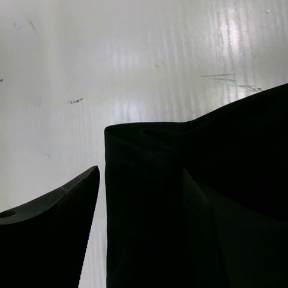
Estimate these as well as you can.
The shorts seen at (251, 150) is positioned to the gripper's right.
